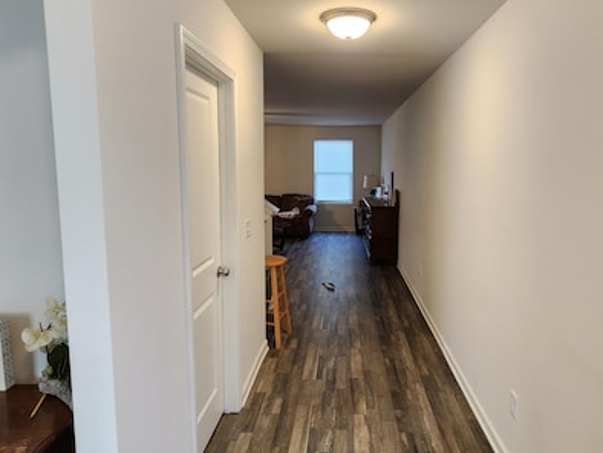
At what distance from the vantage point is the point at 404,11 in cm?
236

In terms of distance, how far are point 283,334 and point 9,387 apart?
2690mm

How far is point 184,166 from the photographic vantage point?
1809mm

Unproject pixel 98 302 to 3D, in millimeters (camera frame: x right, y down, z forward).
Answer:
(-529, 197, 1237)

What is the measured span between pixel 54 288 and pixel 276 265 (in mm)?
2383

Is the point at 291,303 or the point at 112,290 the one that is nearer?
the point at 112,290

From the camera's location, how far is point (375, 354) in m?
3.61

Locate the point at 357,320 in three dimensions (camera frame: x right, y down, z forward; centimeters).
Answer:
(58, 93, 438)

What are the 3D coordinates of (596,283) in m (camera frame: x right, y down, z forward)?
(0.99, 0.19, 1.38)

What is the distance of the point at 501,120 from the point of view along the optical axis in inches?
88.2

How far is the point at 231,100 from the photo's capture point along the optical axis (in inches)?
99.7

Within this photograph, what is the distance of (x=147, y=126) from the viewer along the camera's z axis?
4.85ft

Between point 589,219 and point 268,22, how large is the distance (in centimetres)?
208

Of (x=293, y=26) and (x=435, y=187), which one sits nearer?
(x=293, y=26)

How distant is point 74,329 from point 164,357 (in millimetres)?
481

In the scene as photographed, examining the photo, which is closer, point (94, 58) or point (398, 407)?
point (94, 58)

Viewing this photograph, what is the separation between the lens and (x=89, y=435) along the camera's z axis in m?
1.29

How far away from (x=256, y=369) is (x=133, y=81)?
8.09ft

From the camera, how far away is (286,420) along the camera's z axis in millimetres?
2747

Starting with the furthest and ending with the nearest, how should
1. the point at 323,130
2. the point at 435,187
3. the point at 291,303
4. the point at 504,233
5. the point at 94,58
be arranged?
the point at 323,130 > the point at 291,303 > the point at 435,187 > the point at 504,233 > the point at 94,58

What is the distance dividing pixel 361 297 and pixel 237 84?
3.16m

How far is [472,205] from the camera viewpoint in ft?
9.12

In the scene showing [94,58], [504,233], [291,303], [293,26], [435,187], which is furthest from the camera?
[291,303]
